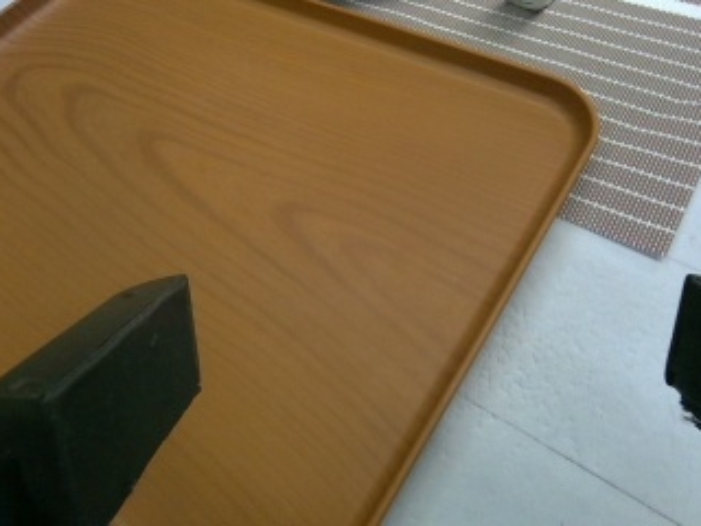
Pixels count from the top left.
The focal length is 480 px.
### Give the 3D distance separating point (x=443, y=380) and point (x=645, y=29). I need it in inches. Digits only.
8.7

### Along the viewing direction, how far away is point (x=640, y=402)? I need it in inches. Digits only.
6.4

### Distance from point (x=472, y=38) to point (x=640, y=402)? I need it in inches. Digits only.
8.1

